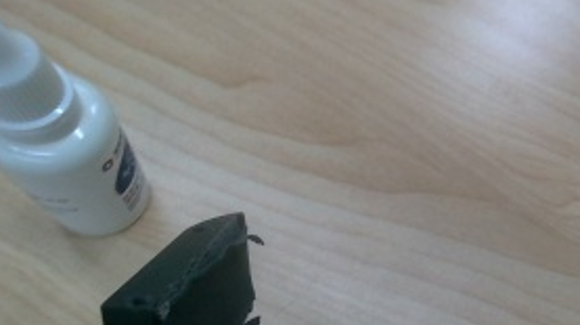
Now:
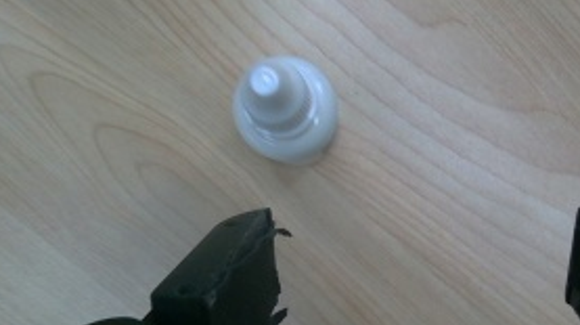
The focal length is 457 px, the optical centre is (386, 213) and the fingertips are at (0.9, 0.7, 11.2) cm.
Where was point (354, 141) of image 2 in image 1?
[172, 200]
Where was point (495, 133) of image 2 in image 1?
[326, 166]
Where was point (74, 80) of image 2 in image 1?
out of view
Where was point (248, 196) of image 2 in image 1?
[38, 284]
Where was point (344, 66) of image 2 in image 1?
[151, 131]
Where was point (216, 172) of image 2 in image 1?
out of view
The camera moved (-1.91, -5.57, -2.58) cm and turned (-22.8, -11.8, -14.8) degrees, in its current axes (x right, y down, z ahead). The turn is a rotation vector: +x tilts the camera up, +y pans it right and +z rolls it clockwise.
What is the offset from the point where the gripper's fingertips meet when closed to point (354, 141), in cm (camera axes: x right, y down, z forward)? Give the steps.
Match in image 1: (172, 200)
Lens distortion: small
Corrected for the turn = (172, 200) rotated by (22.8, 11.8, 14.8) degrees = (295, -32)
Shift in y = -32 − 141 = -173 px
Pixels from centre = -32 − 213 = -245 px
Depth = (focal length × move down − pixels from centre × move ahead) / shift = (457 × (-5.57) − (-245) × (-2.58)) / (-173) = (-2545.49 − 632.1) / (-173) = -3177.59 / (-173) = 18.4 cm
Right of the camera = (x − centre x) × depth / focal length = (354 − 386) × 18.4 / 457 = -1.3 cm
Down from the camera = (y − centre y) × depth / focal length = (141 − 213) × 18.4 / 457 = -2.9 cm
From the fingertips = (right, down, depth) − fingertips = (-1.3, -2.9, 18.4) − (0.9, 0.7, 11.2) = (-2.2, -3.6, 7.2) cm
Is that point where the fingertips would close? no
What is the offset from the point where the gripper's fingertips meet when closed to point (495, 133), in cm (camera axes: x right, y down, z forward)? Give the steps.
Match in image 1: (326, 166)
Lens distortion: small
Corrected for the turn = (326, 166) rotated by (22.8, 11.8, 14.8) degrees = (461, -38)
Shift in y = -38 − 133 = -171 px
Pixels from centre = -38 − 213 = -251 px
Depth = (focal length × move down − pixels from centre × move ahead) / shift = (457 × (-5.57) − (-251) × (-2.58)) / (-171) = (-2545.49 − 647.58) / (-171) = -3193.07 / (-171) = 18.7 cm
Right of the camera = (x − centre x) × depth / focal length = (495 − 386) × 18.7 / 457 = 4.5 cm
Down from the camera = (y − centre y) × depth / focal length = (133 − 213) × 18.7 / 457 = -3.3 cm
From the fingertips = (right, down, depth) − fingertips = (4.5, -3.3, 18.7) − (0.9, 0.7, 11.2) = (3.6, -4.0, 7.5) cm
Is that point where the fingertips would close? no
